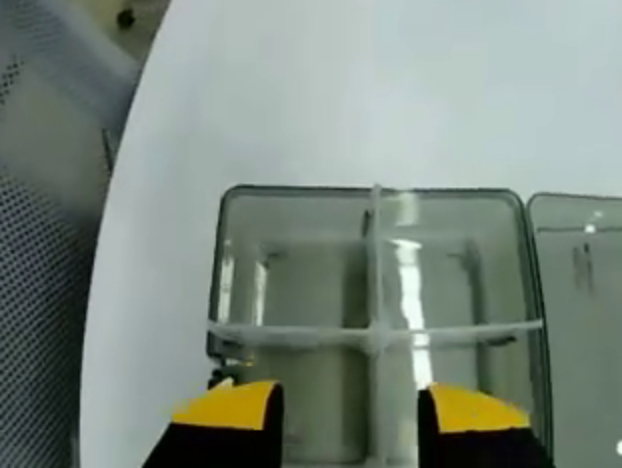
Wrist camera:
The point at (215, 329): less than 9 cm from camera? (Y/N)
N

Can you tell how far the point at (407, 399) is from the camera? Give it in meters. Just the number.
0.167

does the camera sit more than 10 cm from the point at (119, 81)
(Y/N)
Y

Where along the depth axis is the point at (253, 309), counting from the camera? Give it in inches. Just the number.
7.2

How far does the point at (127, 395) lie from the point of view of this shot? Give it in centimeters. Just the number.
17.3

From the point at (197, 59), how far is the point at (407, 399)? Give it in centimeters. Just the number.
22.3

